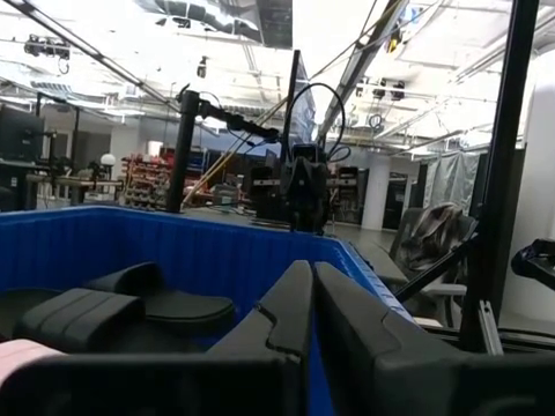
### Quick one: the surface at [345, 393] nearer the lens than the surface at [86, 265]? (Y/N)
Y

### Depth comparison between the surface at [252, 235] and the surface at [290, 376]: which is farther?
surface at [252, 235]

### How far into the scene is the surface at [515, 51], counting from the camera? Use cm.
66.8

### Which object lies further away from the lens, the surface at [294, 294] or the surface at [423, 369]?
surface at [294, 294]

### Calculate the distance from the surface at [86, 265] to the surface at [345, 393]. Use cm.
62.8

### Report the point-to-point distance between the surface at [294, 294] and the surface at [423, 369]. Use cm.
3.9

